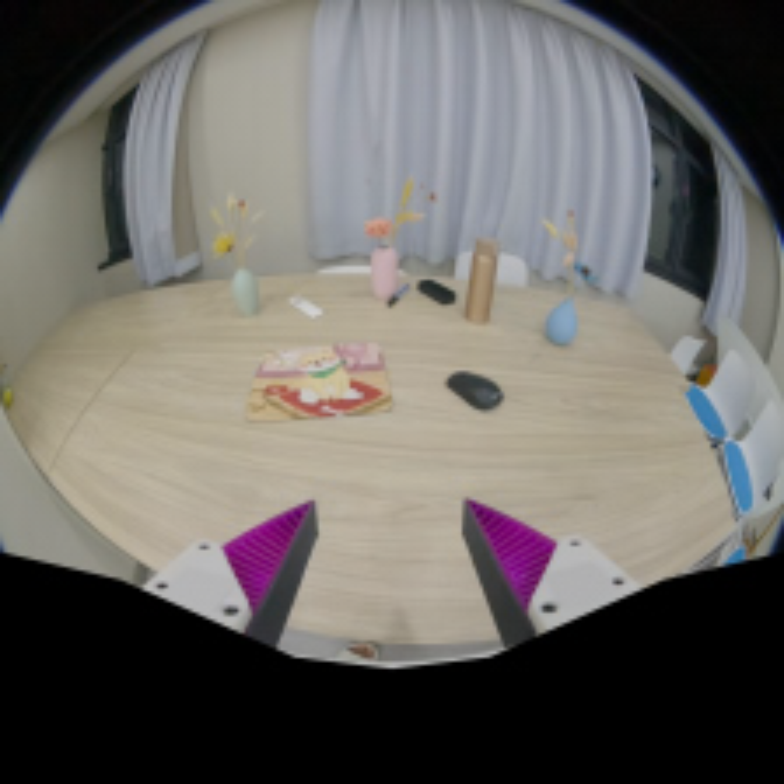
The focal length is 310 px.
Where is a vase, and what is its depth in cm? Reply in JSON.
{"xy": [239, 281], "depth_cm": 68.0}
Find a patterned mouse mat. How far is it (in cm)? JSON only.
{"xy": [320, 390], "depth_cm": 54.0}
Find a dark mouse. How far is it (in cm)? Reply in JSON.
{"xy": [474, 390], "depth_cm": 51.8}
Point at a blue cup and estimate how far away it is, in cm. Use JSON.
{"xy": [561, 323], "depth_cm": 64.1}
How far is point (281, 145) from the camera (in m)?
0.95
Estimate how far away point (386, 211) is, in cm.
107.6
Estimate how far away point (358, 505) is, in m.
0.38
